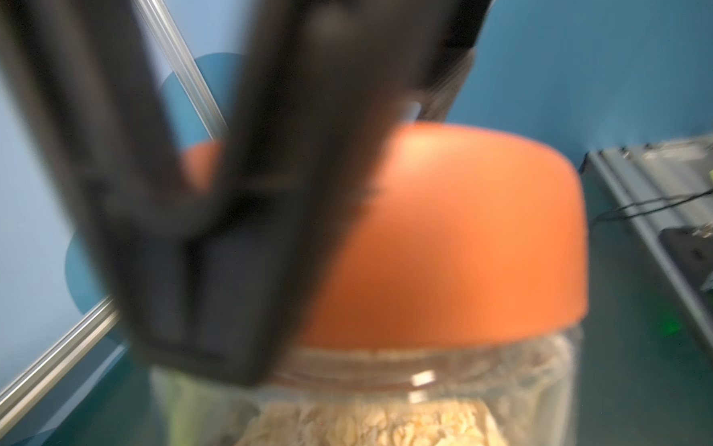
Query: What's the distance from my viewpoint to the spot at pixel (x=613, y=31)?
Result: The spot at pixel (x=613, y=31) sits about 39.6 cm away.
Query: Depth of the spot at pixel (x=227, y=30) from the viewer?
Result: 52.4 cm.
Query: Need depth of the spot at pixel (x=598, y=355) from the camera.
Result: It's 24.2 cm away.
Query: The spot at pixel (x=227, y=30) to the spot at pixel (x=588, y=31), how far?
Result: About 57.8 cm, straight-line.
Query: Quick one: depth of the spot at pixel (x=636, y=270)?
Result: About 30.2 cm from the camera.
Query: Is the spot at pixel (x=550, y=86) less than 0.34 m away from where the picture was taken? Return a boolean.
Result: false
